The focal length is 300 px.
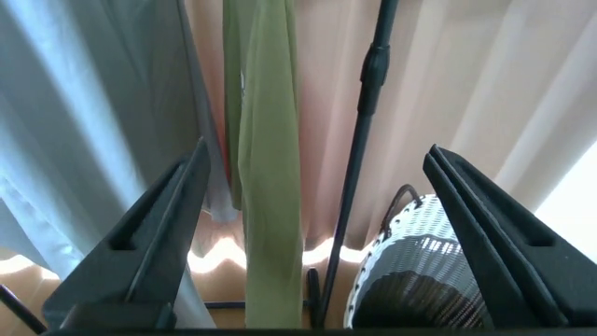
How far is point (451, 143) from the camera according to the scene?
2.751ft
